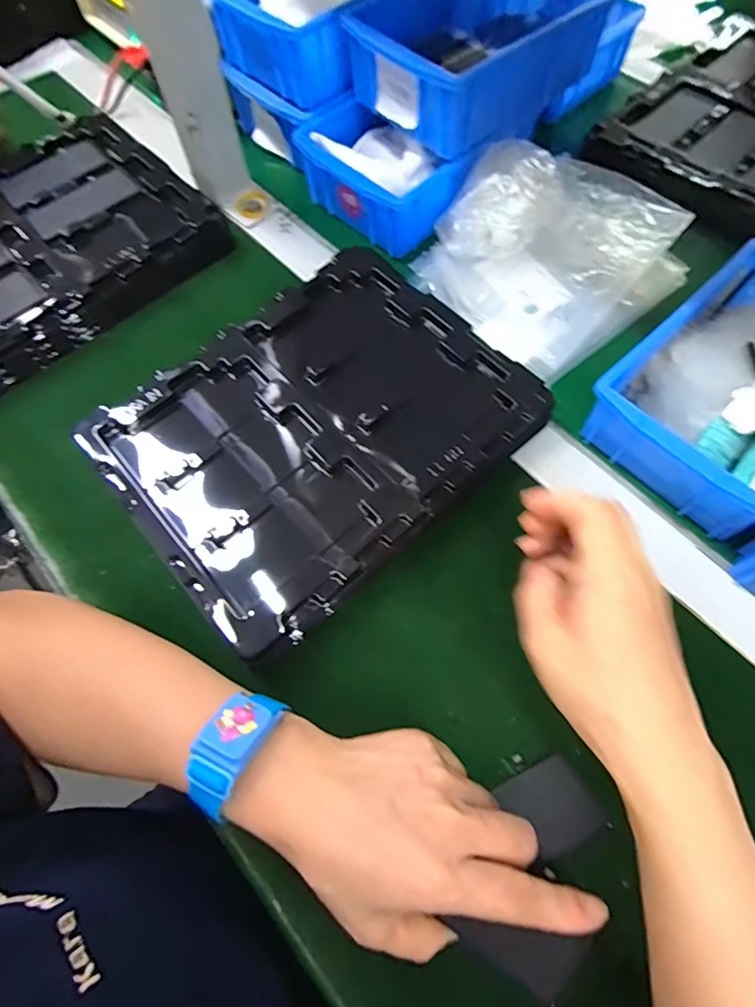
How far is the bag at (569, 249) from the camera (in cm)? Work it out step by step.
Edge pixels: (470, 173), (660, 303)
Real size: about 19.4 cm
Size in the image = sqrt((660 - 470)^2 + (303 - 173)^2) = 230 px
Focal length: about 520 px
Distance from the camera = focal length * real size / size in the image = 520 * 19.4 / 230 = 43.9 cm
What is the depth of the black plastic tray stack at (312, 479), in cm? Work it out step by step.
Edge pixels: (161, 557), (448, 307)
Real size: about 27.7 cm
Size in the image = sqrt((448 - 161)^2 + (557 - 307)^2) = 381 px
Distance from the camera = focal length * real size / size in the image = 520 * 27.7 / 381 = 37.8 cm
